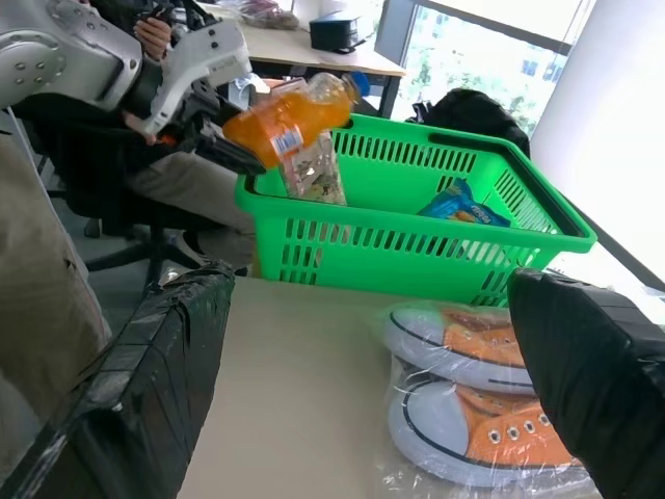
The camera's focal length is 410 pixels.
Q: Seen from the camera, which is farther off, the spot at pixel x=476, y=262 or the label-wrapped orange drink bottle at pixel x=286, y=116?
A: spot at pixel x=476, y=262
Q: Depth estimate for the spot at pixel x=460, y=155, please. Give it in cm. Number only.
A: 63.8
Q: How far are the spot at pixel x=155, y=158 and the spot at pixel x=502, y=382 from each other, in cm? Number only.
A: 92.6
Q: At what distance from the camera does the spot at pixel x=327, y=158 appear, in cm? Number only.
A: 44.8
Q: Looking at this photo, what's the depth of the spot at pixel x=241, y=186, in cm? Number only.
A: 39.1
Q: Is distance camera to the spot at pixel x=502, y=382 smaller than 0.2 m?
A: No
